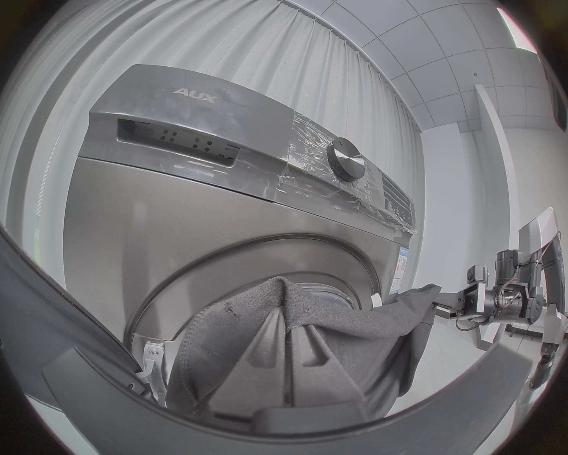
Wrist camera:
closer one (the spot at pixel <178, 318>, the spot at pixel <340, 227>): spot at pixel <178, 318>
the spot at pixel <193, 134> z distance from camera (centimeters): 11.0
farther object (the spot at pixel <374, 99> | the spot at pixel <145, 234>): spot at pixel <374, 99>
